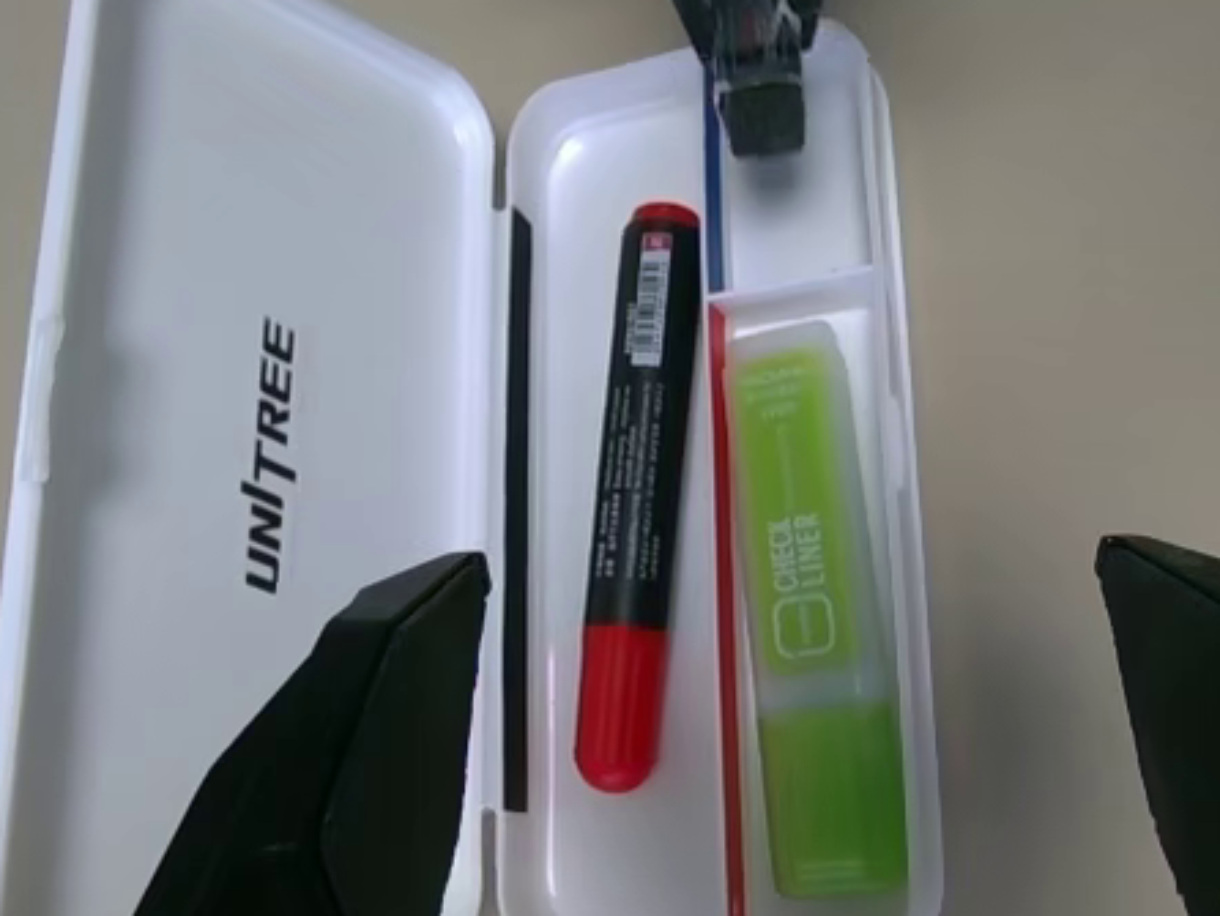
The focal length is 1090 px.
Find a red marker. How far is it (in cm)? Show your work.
Pixel: (625, 635)
Edge pixels: (611, 792), (667, 204)
Size in the image = sqrt((667 - 611)^2 + (792 - 204)^2) = 591 px
Actual size ≈ 12.6 cm
Distance from the camera = focal length * actual size / size in the image = 1090 * 12.6 / 591 = 23.2 cm
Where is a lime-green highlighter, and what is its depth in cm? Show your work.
Pixel: (819, 649)
Edge pixels: (788, 327), (845, 896)
Size in the image = sqrt((845 - 788)^2 + (896 - 327)^2) = 572 px
Actual size ≈ 11.6 cm
Distance from the camera = focal length * actual size / size in the image = 1090 * 11.6 / 572 = 22.1 cm
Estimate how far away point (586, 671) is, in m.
0.221
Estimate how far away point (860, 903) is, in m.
0.206
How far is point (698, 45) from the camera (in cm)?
21.1
